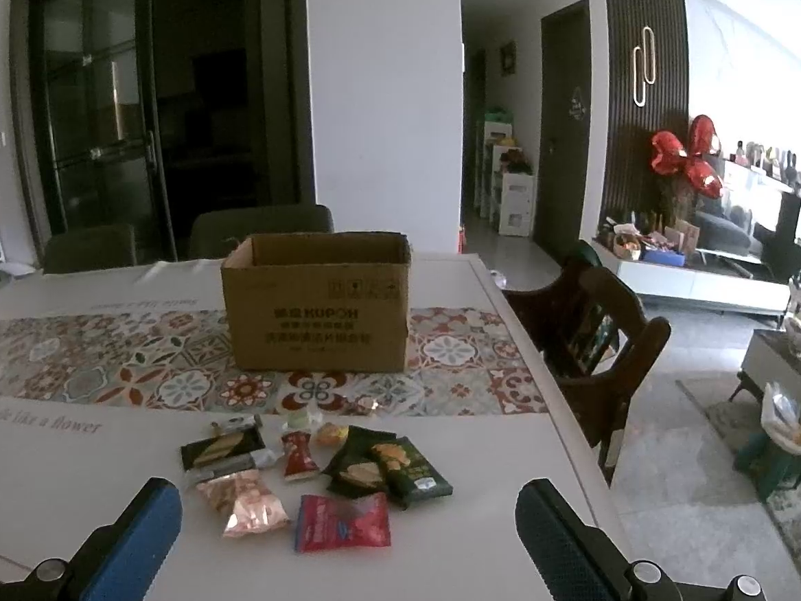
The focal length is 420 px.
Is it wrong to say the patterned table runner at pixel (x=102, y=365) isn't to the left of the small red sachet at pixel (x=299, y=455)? yes
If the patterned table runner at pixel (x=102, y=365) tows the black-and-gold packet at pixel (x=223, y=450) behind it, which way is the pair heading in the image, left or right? left
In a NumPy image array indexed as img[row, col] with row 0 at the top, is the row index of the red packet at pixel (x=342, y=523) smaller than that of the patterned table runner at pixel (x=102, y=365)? no
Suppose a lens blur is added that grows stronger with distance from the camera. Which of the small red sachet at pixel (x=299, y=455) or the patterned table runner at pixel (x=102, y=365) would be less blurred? the small red sachet
